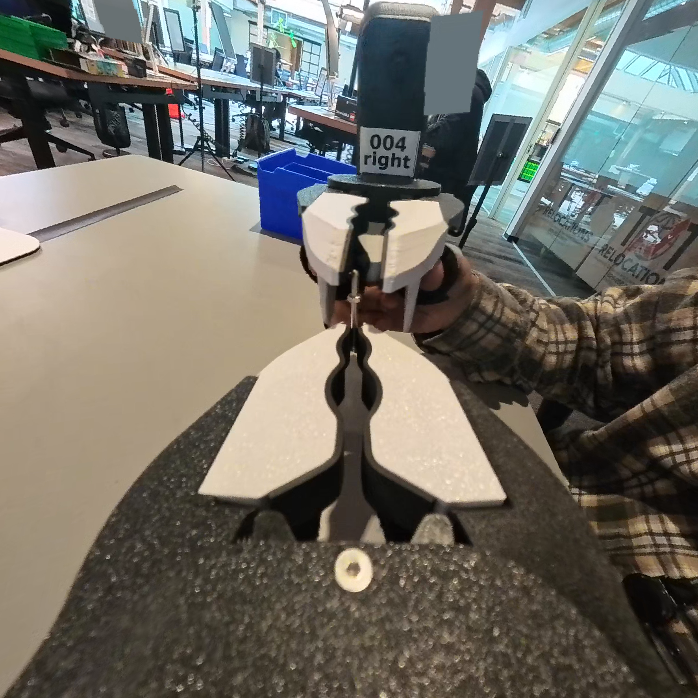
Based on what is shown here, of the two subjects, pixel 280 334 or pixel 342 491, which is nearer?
pixel 342 491

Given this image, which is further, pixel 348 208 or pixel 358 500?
pixel 358 500

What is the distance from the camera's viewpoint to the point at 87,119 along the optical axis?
3.694 m

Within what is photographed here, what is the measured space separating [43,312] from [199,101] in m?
3.235

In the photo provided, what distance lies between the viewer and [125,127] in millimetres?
2758

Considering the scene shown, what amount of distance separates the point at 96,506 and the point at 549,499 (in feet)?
0.745

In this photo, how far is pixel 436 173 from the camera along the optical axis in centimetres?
175.6

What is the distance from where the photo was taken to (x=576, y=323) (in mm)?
335

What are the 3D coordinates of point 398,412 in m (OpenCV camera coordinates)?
(0.013, 0.017, 0.083)

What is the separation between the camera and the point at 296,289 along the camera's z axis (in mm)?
420

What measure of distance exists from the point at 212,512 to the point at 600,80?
14.954 feet

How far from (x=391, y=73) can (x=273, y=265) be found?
0.311 metres

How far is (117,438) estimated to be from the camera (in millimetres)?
216

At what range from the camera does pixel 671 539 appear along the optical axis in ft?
0.834

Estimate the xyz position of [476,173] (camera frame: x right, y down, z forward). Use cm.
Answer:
(65.5, -89.7, 161.5)

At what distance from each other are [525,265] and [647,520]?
145.20 inches

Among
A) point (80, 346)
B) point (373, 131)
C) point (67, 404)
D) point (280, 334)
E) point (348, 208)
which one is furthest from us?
point (280, 334)

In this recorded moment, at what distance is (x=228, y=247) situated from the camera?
0.473 metres

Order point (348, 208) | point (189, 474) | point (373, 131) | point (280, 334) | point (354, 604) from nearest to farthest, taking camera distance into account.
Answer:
point (354, 604), point (189, 474), point (348, 208), point (373, 131), point (280, 334)

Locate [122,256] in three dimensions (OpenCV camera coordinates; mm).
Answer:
(-271, -110, 388)

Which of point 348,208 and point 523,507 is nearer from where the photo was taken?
point 523,507

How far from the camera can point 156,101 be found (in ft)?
7.248

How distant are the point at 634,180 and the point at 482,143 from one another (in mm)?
1933
